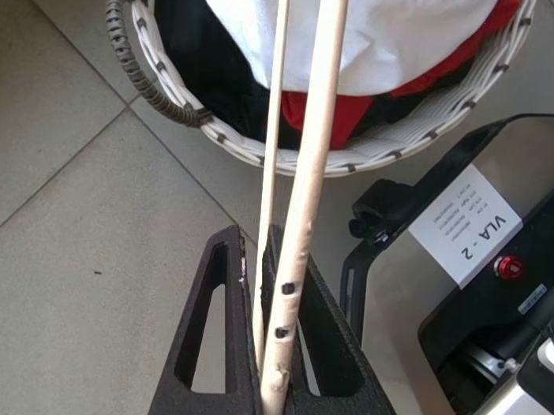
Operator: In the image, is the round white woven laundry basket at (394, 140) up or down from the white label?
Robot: Up
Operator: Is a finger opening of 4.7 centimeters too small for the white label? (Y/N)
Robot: Y
